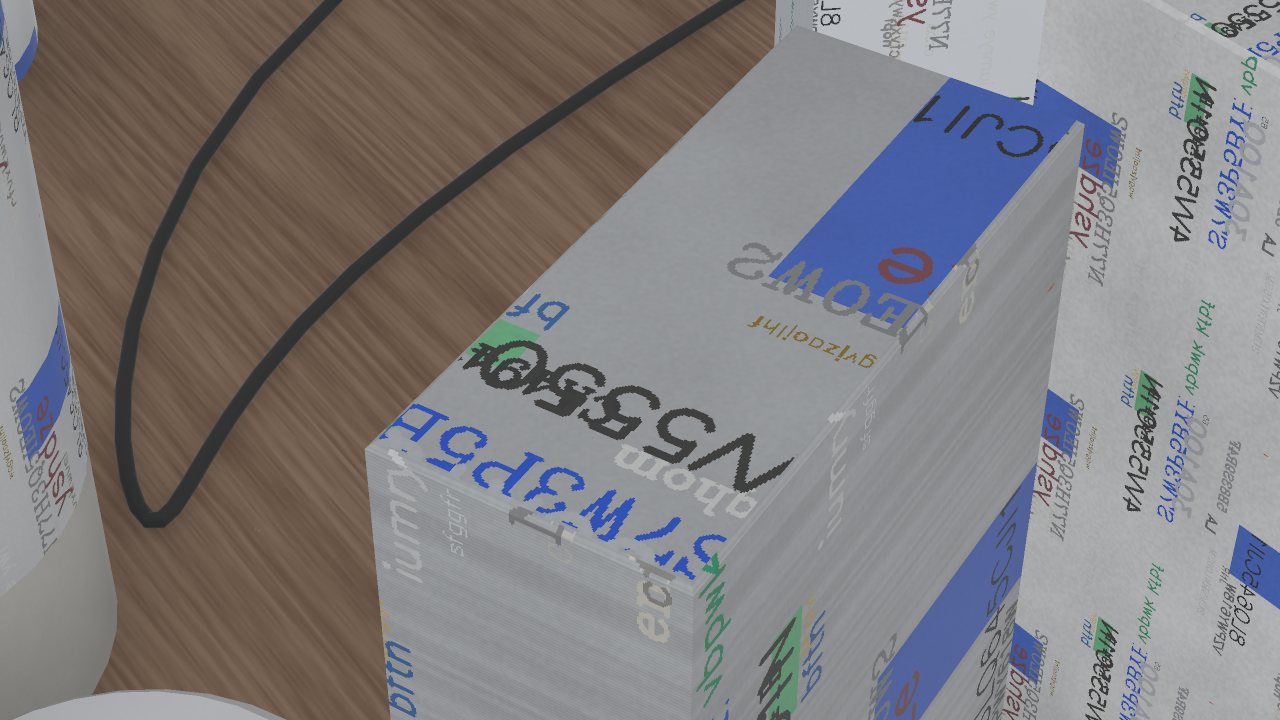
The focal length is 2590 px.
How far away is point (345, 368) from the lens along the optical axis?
0.53m

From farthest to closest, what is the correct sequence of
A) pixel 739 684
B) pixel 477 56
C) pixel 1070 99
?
pixel 477 56 > pixel 1070 99 > pixel 739 684

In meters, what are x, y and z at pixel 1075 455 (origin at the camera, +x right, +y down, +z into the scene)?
(0.066, 0.014, 0.392)

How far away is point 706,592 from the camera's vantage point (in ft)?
0.83

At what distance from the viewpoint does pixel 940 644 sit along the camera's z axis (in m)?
0.34

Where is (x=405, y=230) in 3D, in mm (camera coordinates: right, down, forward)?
(-51, -28, 558)

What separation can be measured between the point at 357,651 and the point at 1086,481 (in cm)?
14.7

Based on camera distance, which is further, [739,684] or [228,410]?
[228,410]

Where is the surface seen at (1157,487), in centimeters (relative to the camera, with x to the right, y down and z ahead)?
(7.6, 1.9, 37.9)

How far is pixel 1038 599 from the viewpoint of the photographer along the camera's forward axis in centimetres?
41.6

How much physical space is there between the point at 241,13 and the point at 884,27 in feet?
0.69

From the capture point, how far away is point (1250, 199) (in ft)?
1.11

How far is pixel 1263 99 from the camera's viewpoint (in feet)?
1.08

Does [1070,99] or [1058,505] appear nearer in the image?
[1070,99]

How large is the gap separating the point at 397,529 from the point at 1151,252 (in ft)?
0.44

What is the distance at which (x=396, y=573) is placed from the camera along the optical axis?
0.908ft

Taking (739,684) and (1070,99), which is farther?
(1070,99)

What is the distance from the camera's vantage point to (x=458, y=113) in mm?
595

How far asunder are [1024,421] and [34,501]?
17.6 cm

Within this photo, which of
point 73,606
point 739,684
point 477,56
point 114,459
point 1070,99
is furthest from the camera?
point 477,56

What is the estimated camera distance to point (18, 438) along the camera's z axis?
0.41 meters

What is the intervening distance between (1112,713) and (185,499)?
18.5cm

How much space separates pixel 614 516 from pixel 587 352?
2.5 centimetres
